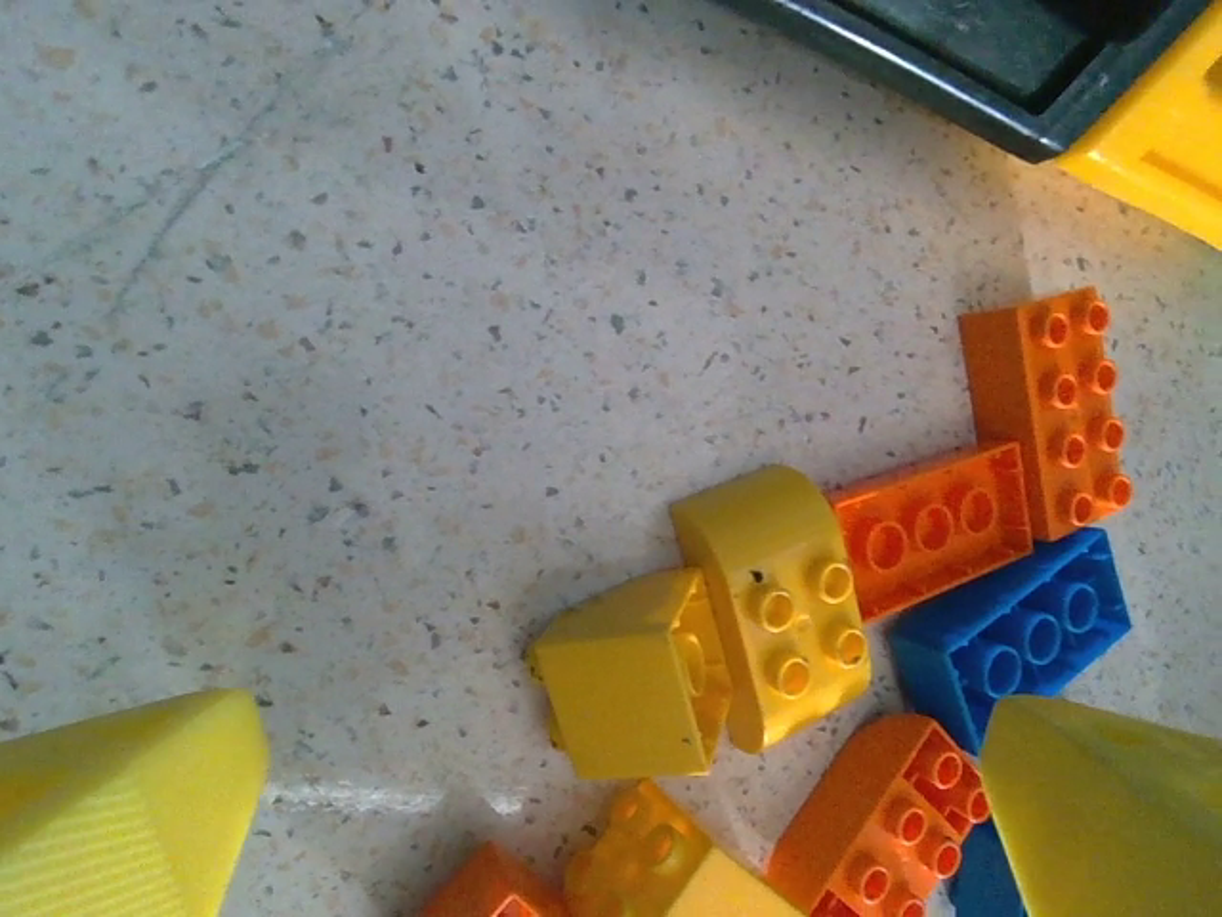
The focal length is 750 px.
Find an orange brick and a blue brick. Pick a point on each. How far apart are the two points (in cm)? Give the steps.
Orange brick: pixel (1041, 377), depth ≈ 19.2 cm
Blue brick: pixel (1016, 631), depth ≈ 18.9 cm
Gap in the image plane ≈ 6.6 cm
Depth gap = 19.2 - 18.9 = 0.3 cm
Distance = sqrt(gap in the image plane^2 + depth gap^2) = sqrt(6.6^2 + 0.3^2) = 6.6 cm
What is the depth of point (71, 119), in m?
0.124
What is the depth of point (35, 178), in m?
0.123
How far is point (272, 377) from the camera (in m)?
0.138
